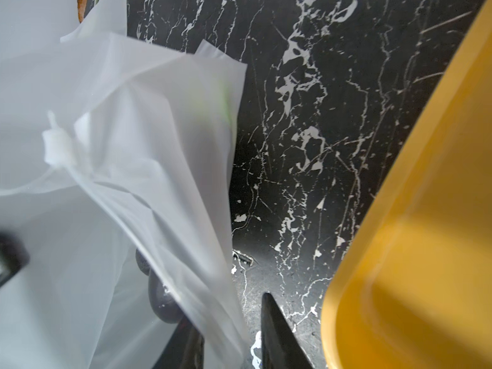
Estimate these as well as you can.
Measured along the approach axis, the fingertips are short of the yellow tray at (433, 299) by 4 centimeters.
Measured against the claw, the yellow tray at (433, 299) lies right.
